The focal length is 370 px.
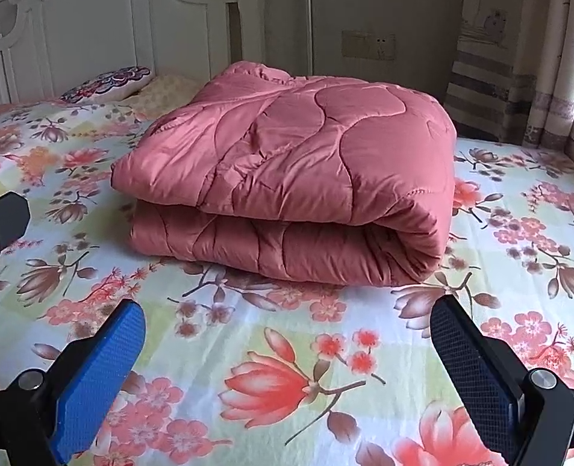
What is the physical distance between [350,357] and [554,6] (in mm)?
593

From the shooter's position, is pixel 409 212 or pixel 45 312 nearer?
pixel 409 212

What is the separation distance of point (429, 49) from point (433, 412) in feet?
3.945

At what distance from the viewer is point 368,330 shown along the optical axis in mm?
218

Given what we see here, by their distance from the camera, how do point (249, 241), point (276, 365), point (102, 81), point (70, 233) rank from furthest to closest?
point (102, 81) → point (70, 233) → point (249, 241) → point (276, 365)

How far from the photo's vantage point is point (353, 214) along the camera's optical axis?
0.663ft

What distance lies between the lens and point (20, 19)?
1174 mm

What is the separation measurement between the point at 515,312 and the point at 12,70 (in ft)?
6.786

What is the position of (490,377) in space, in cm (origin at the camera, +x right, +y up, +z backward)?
(4.9, -3.6, -7.5)

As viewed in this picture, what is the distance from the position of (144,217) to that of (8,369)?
15.0cm

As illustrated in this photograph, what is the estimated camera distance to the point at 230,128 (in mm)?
235

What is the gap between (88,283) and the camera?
253 mm

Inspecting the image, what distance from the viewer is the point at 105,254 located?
11.09 inches

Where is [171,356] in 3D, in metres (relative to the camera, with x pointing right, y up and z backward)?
(-0.067, -0.074, -0.202)

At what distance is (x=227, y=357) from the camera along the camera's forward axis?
20.4cm

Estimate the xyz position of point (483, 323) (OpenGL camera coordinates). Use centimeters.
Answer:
(12.8, -6.1, -21.3)

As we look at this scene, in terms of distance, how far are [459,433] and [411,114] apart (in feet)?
0.717

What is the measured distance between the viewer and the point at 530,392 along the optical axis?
0.065 m

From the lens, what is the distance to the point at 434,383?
18.2cm

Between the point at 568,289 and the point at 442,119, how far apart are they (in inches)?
7.10

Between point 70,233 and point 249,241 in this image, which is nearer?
point 249,241

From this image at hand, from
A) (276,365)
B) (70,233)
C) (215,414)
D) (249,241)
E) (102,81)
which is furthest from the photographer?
(102,81)

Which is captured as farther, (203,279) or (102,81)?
(102,81)
